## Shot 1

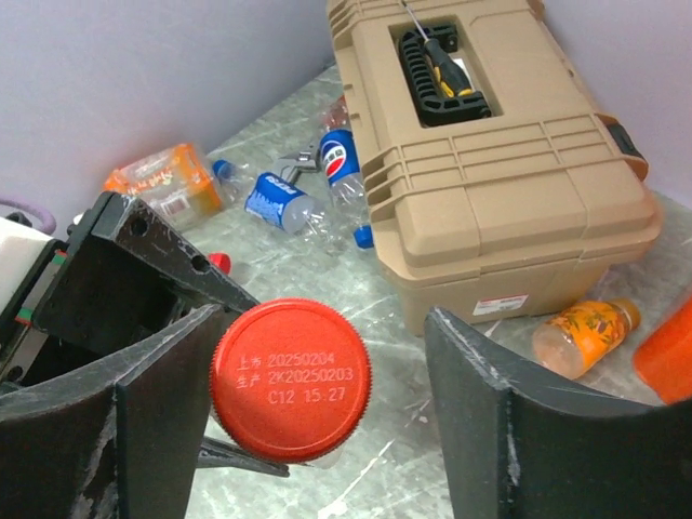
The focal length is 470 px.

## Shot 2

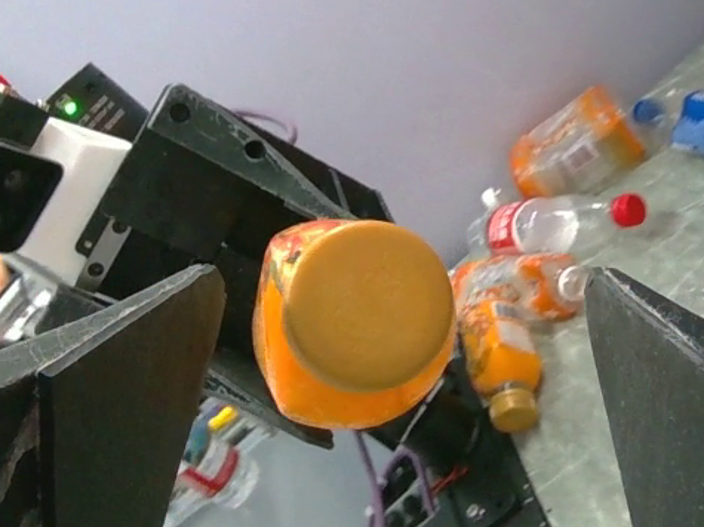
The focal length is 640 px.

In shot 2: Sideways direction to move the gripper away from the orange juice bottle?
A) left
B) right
A)
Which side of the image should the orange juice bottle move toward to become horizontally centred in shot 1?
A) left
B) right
A)
